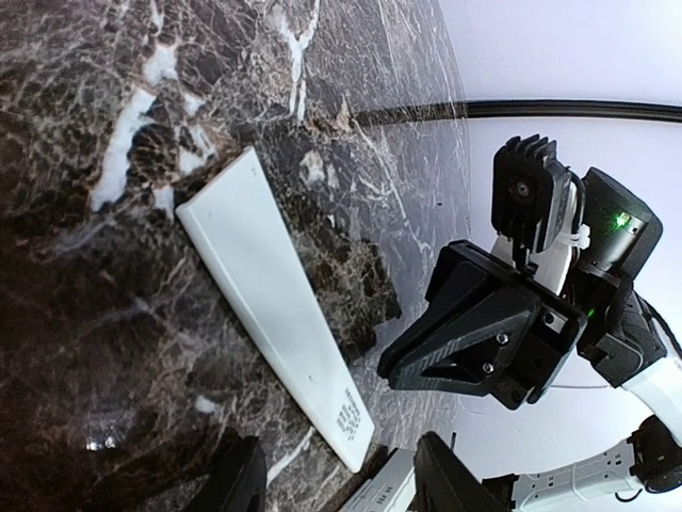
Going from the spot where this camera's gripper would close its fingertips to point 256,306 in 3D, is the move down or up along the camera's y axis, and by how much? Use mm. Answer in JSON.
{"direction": "up", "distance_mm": 41}

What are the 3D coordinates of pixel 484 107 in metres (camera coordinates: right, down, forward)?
(0.350, -0.345, 0.744)

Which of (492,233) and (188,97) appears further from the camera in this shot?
(492,233)

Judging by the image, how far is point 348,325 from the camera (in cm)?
15.5

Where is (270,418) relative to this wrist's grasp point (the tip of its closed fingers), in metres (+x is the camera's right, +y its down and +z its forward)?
(-0.021, -0.005, 0.011)

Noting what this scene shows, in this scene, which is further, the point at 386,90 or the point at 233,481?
the point at 386,90

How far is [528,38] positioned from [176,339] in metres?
0.706

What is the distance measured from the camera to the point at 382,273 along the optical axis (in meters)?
0.192

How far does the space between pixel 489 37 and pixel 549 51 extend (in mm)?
125

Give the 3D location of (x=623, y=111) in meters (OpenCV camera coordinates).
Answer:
(0.659, -0.329, 0.596)

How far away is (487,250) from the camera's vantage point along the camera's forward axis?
707 millimetres

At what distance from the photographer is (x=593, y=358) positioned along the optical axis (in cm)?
22.1

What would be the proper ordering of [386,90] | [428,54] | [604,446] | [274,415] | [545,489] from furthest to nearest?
[604,446]
[545,489]
[428,54]
[386,90]
[274,415]

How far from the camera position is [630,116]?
1.954 feet

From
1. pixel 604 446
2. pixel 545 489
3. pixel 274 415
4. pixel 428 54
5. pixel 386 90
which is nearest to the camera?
pixel 274 415

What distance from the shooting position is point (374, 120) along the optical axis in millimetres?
176

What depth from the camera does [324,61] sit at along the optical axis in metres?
0.127

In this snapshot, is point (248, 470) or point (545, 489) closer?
point (248, 470)

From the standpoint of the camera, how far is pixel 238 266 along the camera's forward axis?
0.086 m

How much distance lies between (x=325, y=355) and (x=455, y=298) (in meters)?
0.085

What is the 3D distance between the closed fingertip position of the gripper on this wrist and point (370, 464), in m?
0.120

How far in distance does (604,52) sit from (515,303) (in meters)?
0.653

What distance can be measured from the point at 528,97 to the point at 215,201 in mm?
854

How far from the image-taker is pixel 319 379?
12.1 centimetres

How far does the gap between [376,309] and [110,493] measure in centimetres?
15.1

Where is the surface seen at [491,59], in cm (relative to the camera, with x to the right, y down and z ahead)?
(30.9, -38.3, 59.0)

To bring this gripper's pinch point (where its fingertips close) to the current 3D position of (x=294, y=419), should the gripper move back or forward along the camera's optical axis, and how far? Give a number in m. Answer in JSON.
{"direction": "forward", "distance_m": 0.024}
